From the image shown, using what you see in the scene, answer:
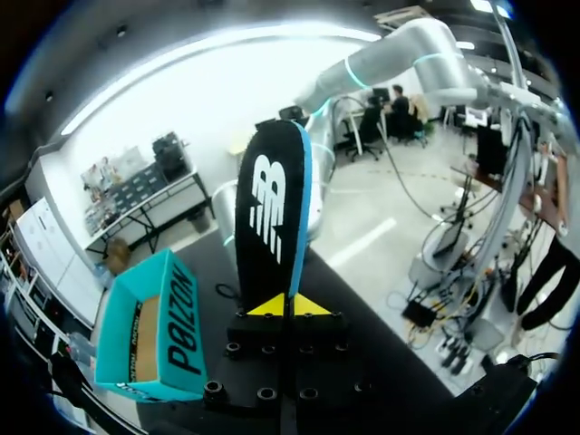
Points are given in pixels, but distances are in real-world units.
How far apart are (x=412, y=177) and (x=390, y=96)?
2359 mm

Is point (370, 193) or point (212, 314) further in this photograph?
point (370, 193)

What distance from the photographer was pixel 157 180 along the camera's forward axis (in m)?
2.028

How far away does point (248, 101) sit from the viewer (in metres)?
2.435

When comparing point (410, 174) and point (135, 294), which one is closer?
point (135, 294)

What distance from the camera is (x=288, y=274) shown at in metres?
0.122

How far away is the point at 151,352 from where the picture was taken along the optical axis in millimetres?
349

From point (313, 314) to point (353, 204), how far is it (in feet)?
6.715

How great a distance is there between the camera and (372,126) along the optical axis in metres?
2.483

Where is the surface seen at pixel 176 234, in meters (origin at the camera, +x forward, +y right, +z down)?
(2.577, -1.785, 0.173)

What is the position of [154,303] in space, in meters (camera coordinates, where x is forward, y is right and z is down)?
(0.508, -0.488, 0.285)

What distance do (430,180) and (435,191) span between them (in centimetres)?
28.6

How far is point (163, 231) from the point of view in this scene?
277.3 centimetres

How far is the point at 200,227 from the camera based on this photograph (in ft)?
7.867

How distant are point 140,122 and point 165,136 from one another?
2.023ft

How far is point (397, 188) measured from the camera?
2.045 metres

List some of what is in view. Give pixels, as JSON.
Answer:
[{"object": "blue-edged black foam insole", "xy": [269, 218]}]

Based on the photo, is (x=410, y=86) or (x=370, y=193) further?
(x=410, y=86)
